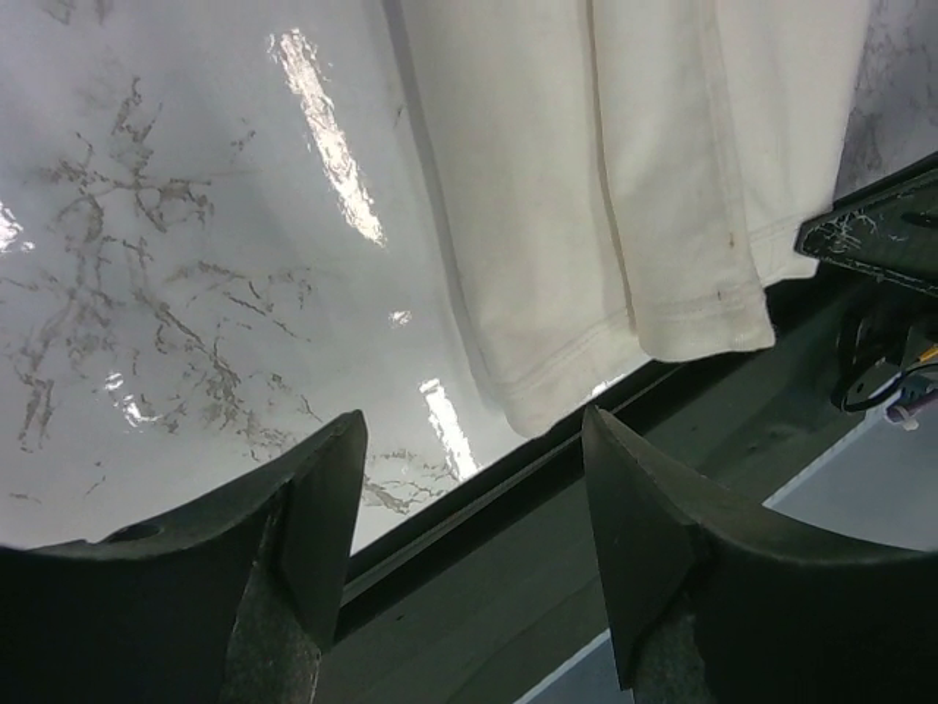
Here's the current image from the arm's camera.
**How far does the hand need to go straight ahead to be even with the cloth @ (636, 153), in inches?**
3.2

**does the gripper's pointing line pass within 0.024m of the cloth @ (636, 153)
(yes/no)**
No

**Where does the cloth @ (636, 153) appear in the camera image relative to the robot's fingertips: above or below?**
Above

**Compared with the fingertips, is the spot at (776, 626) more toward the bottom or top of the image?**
Bottom

